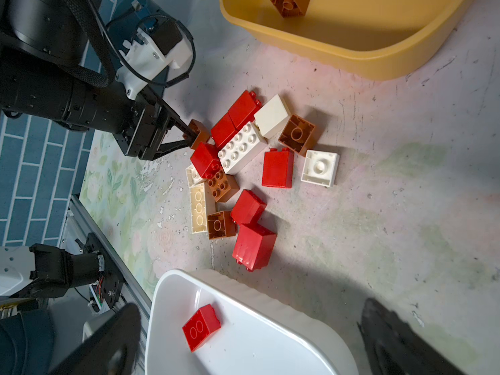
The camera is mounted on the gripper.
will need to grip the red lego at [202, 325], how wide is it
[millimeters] about 34 mm
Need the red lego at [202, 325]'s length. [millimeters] about 54 mm
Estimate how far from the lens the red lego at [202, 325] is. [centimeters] about 29.3 cm
